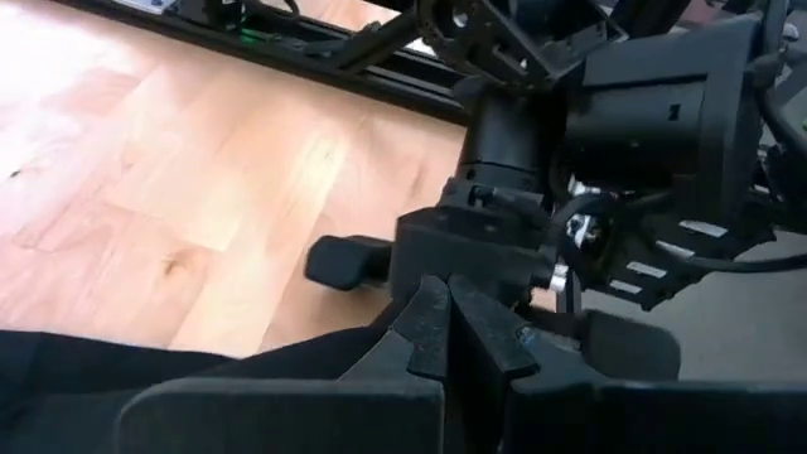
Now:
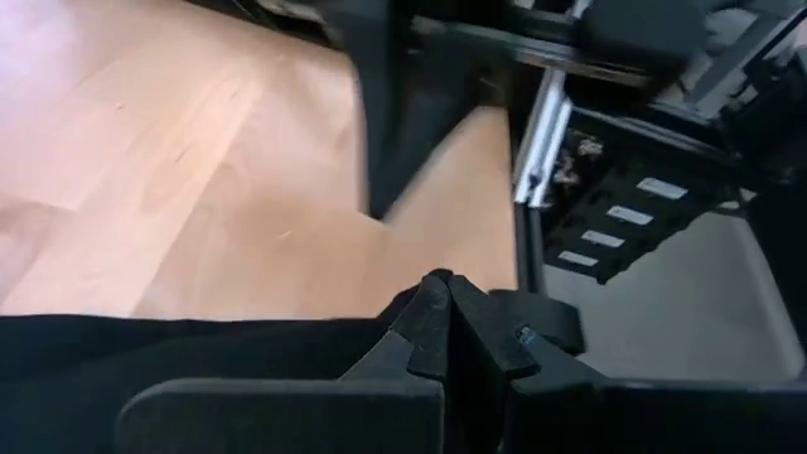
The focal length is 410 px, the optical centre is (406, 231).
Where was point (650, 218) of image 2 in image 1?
[691, 253]
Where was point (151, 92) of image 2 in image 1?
[267, 155]
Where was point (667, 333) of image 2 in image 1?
[729, 357]
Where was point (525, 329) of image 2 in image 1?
on the gripper
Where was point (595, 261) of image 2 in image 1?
[639, 289]
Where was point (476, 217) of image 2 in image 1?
hidden
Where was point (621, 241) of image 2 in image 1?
[663, 272]
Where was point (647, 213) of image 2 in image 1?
[688, 248]
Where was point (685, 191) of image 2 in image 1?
[725, 230]
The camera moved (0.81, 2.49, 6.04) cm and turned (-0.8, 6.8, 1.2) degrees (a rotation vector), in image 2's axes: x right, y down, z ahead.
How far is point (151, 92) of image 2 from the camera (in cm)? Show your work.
Same point in image 1: (267, 155)
Lens distortion: small
With the camera's turn undone = (267, 155) rotated by (0.8, -6.8, -1.2) degrees = (208, 149)
Disparity in x = 208 − 151 = 57 px
Pixels from centre = 208 − 406 = -198 px
Depth = (focal length × move right − pixels from centre × move ahead) / disparity = (410 × 0.81 − (-198) × 6.04) / 57 = (332.1 − (-1195.92)) / 57 = 1528.02 / 57 = 26.8 cm
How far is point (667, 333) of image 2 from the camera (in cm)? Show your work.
Same point in image 1: (729, 357)
Lens distortion: small
With the camera's turn undone = (729, 357) rotated by (0.8, -6.8, -1.2) degrees = (658, 335)
Disparity in x = 658 − 667 = -9 px, too small to triangulate
Estimated depth ≈ 133.4 cm
